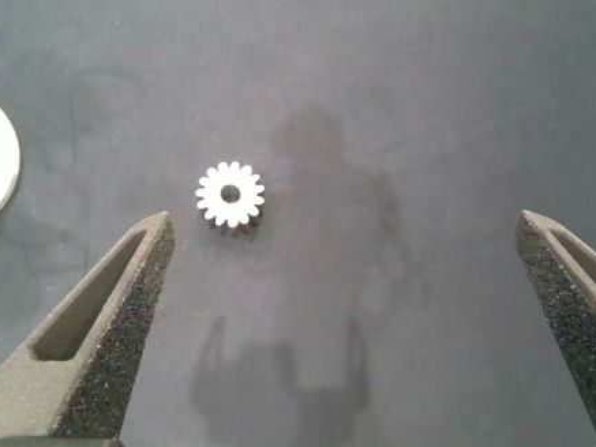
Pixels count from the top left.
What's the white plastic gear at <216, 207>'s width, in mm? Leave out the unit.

49

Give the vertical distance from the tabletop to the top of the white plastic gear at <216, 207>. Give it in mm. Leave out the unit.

33

